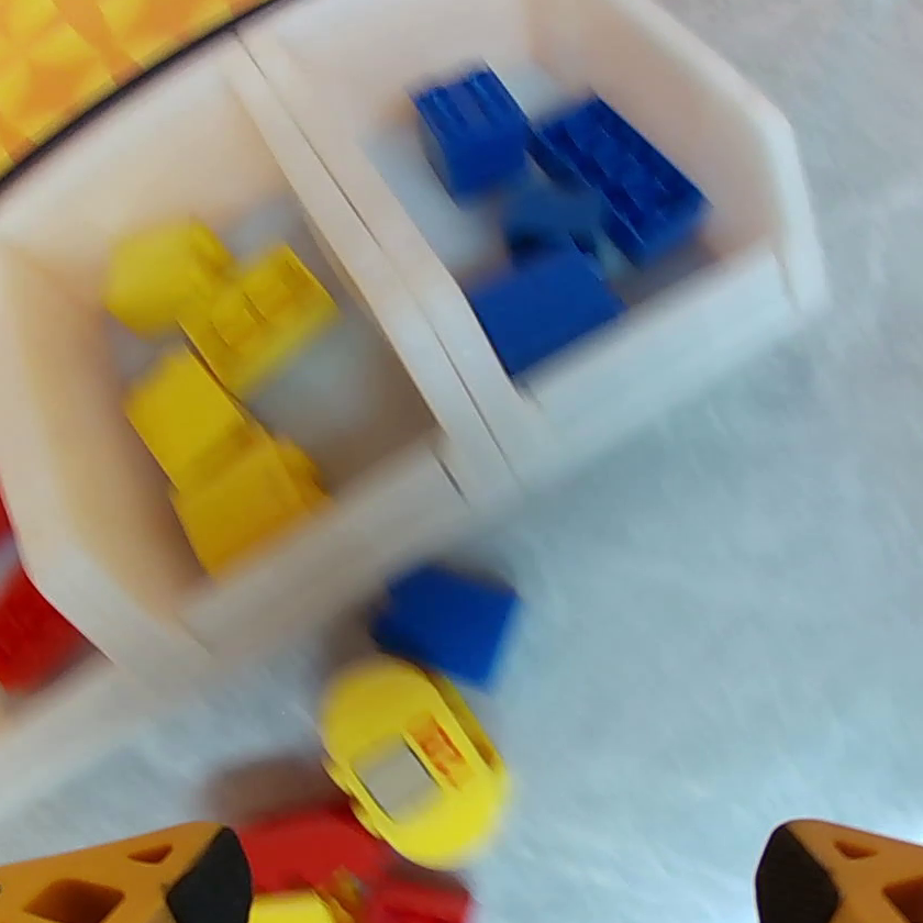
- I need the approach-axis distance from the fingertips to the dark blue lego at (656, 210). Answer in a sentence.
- Depth-wise, along the approach, the dark blue lego at (656, 210) lies in front of the fingers by 18.9 centimeters.
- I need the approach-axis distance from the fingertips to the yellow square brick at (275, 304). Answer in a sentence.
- Depth-wise, along the approach, the yellow square brick at (275, 304) lies in front of the fingers by 18.9 centimeters.
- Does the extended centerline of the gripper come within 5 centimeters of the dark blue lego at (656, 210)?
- no
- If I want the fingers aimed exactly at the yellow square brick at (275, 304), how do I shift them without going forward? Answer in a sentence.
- The sideways and vertical offset from the gripper's axis to the yellow square brick at (275, 304) is 6.0 centimeters left and 2.8 centimeters up.
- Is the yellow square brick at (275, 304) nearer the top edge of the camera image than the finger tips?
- Yes.
